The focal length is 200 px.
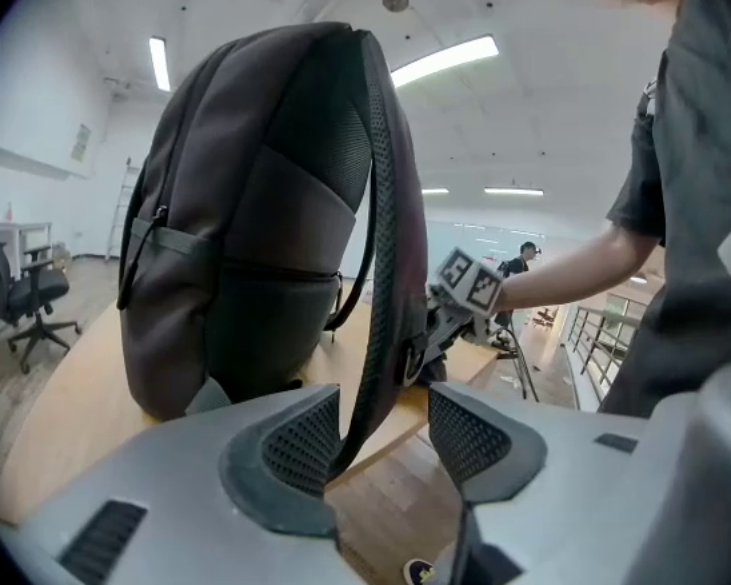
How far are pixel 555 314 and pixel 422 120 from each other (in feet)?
17.56

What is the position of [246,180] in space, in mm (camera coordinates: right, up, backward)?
(-78, 70, -111)

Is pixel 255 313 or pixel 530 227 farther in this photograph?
pixel 530 227

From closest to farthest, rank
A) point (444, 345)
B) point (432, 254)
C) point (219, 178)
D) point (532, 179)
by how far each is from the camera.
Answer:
1. point (219, 178)
2. point (444, 345)
3. point (532, 179)
4. point (432, 254)

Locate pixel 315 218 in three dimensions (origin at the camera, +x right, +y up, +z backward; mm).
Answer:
(-45, 65, -171)

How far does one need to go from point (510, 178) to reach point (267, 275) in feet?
19.67

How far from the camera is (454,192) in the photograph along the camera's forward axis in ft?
18.94

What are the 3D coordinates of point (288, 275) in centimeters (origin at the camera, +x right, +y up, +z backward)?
(-6.6, 1.4, -16.9)

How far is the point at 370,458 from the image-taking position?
17.5 centimetres

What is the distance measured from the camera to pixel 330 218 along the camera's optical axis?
0.19 metres

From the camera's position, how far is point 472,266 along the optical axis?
248mm

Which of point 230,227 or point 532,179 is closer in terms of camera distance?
point 230,227

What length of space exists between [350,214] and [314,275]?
0.09 m

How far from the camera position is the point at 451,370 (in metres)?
0.39

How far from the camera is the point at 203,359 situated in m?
0.13

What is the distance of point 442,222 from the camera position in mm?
5635

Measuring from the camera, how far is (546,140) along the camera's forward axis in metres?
2.23

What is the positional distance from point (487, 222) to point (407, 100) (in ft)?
11.98

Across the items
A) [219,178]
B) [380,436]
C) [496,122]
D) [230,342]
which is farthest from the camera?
[496,122]

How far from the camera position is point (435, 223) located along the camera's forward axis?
5.78 metres

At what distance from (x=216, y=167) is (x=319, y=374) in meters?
0.29

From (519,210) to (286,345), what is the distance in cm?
611.2
